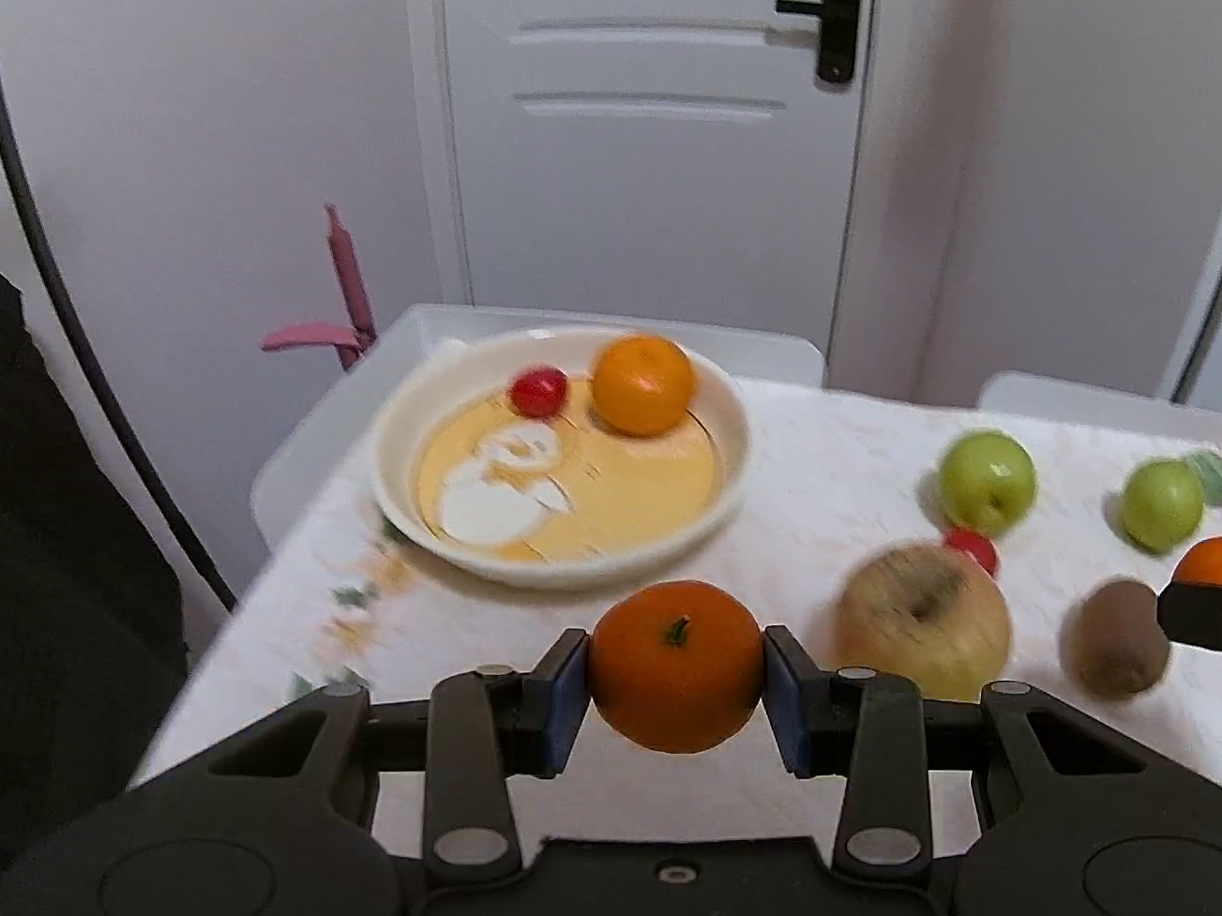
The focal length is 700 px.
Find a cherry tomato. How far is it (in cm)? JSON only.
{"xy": [538, 393], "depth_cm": 38.6}
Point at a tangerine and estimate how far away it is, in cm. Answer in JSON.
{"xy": [674, 655], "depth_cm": 13.2}
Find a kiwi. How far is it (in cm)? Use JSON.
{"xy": [1117, 651], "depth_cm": 25.4}
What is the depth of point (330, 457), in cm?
35.0
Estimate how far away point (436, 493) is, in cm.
34.9
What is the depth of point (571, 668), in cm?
12.6
